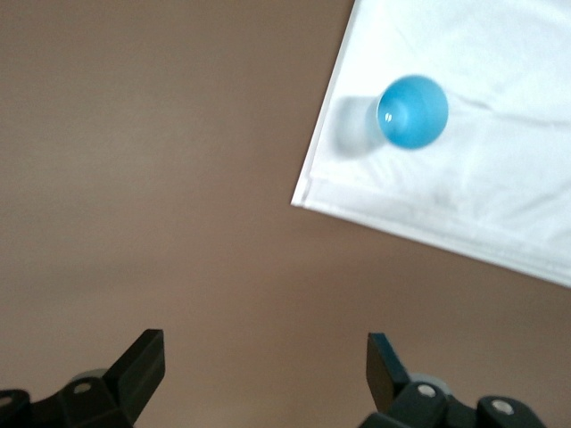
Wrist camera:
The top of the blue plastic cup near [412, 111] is eight centimetres above the work surface.
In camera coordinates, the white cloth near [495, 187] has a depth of forty-six centimetres.
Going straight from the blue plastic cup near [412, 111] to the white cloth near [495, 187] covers seventeen centimetres.
